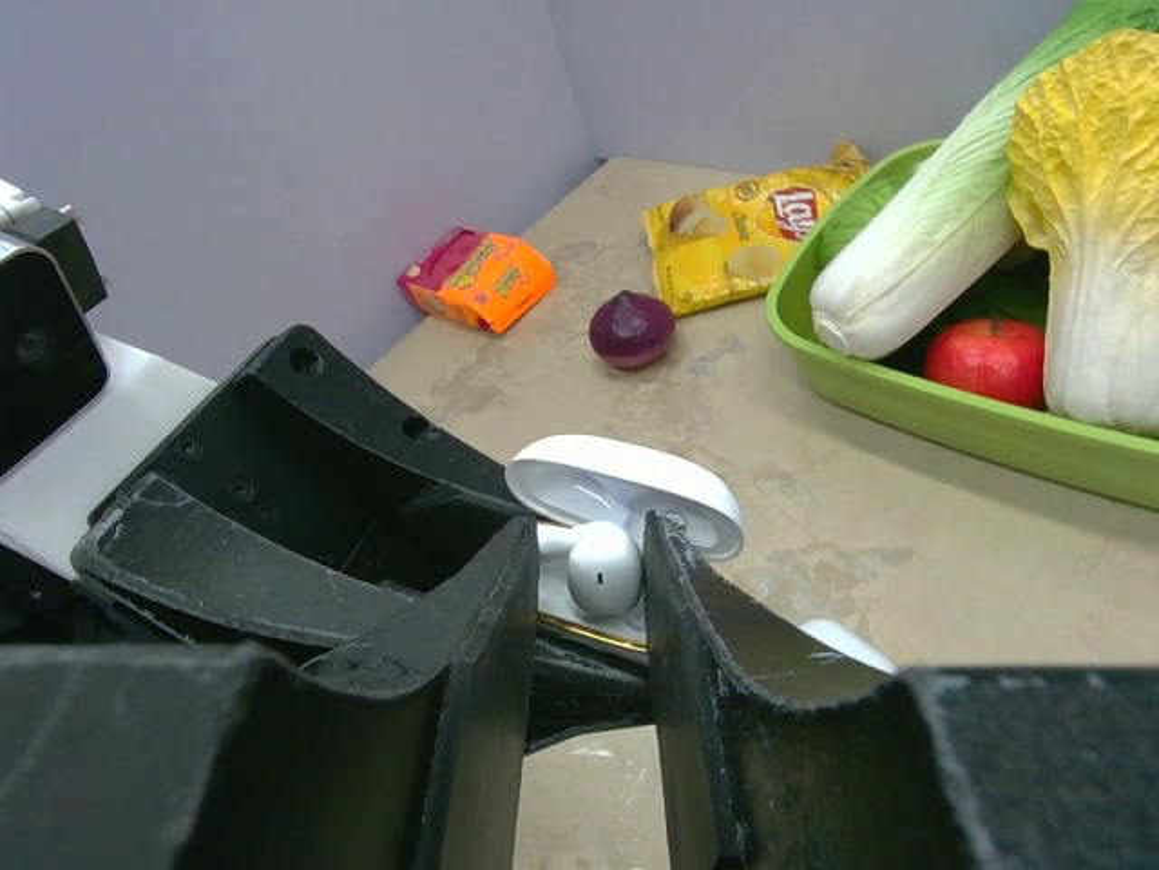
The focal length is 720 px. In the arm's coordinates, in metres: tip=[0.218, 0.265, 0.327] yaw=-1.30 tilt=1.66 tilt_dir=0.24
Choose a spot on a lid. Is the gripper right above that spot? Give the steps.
Lid: at (573, 479)
Where the gripper would land: below the picture
Offset right in the picture ≈ -0.001 m
Offset up in the picture ≈ 0.009 m
Picture right, in the arm's axes = (cos(yaw), sin(yaw)) = (cos(-1.30), sin(-1.30)) = (0.267, -0.964)
Picture up, in the arm's axes = (-sin(yaw), cos(yaw)) = (0.964, 0.267)
Move = offset right × picture right + offset up × picture up = -0.001 × (0.267, -0.964) + 0.009 × (0.964, 0.267) = (0.008, 0.003) m
Target = tip + move = (0.218, 0.265) + (0.008, 0.003) = (0.226, 0.268) m
Length of the move = √(0.008² + 0.003²) = 0.009 m
Lined up (within 0.02 m)? 0.009 < 0.02, so yes
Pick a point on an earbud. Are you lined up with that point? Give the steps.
Earbud: at (605, 566)
Where the gripper would land: below the picture
Offset right in the picture ≈ 0.004 m
Offset up in the picture ≈ -0.008 m, after correcting for the viewing angle (in raw pixels, the point is above the landing spot)
Picture right, in the arm's axes = (cos(yaw), sin(yaw)) = (cos(-1.30), sin(-1.30)) = (0.267, -0.964)
Picture up, in the arm's axes = (-sin(yaw), cos(yaw)) = (0.964, 0.267)
Move = offset right × picture right + offset up × picture up = 0.004 × (0.267, -0.964) + (-0.008) × (0.964, 0.267) = (-0.007, -0.006) m
Target = tip + move = (0.218, 0.265) + (-0.007, -0.006) = (0.211, 0.259) m
Length of the move = √((-0.007)² + (-0.006)²) = 0.009 m
Lined up (within 0.02 m)? 0.009 < 0.02, so yes
